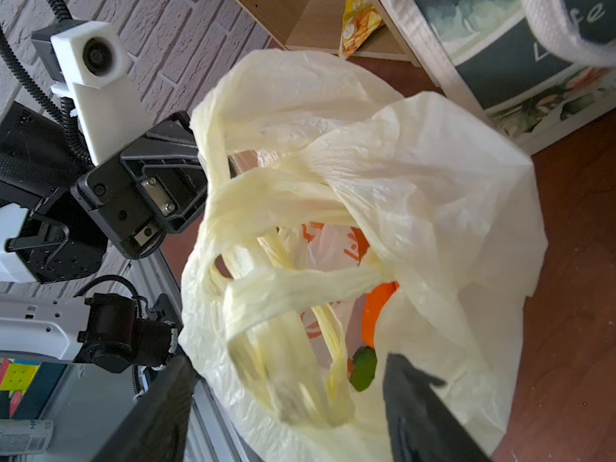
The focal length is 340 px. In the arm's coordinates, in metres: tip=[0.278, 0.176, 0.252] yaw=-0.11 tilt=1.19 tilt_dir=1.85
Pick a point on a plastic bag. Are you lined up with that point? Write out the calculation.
Plastic bag: at (394, 167)
Going straight down, the gripper lands at: (510, 395)
Offset right in the picture ≈ 0.031 m (measured parallel to the ground, though from here the point appears left of the landing spot)
Offset up in the picture ≈ 0.067 m
Picture right, in the arm's axes = (cos(yaw), sin(yaw)) = (cos(-0.11), sin(-0.11)) = (0.994, -0.110)
Picture up, in the arm's axes = (-sin(yaw), cos(yaw)) = (0.110, 0.994)
Move = offset right · picture right + offset up · picture up = 0.031 · (0.994, -0.110) + 0.067 · (0.110, 0.994) = (0.038, 0.063) m
Target = tip + move = (0.278, 0.176) + (0.038, 0.063) = (0.316, 0.239) m
Distance to move = √(0.038² + 0.063²) = 0.074 m
Lined up (within 0.02 m)? 0.074 ≥ 0.02, so no
